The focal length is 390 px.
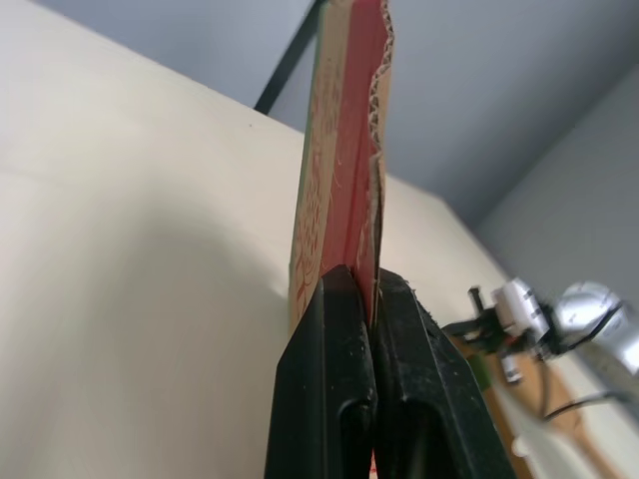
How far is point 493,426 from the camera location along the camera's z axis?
5.8cm

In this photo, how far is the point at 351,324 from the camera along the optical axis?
0.067 metres

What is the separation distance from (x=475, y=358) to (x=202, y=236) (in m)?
0.314

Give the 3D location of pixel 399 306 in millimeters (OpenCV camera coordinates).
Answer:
(14, 11, 71)

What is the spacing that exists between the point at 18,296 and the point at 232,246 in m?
0.185

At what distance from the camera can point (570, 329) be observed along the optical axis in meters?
0.390

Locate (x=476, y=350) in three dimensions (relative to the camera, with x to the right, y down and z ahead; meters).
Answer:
(0.168, 0.117, 0.429)

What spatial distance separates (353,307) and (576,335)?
1.361ft

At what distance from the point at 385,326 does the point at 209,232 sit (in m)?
0.348

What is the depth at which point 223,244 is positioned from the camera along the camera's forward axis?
388mm

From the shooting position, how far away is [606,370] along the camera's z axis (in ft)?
1.320

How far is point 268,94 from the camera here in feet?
3.135

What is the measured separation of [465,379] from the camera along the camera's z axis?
0.062 m

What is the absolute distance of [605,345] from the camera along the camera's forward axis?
15.34 inches

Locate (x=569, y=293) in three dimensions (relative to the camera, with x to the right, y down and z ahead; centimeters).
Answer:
(26.0, 5.3, 41.3)

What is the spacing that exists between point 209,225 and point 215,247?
3.3cm

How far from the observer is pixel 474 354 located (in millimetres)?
428

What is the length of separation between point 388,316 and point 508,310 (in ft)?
1.270
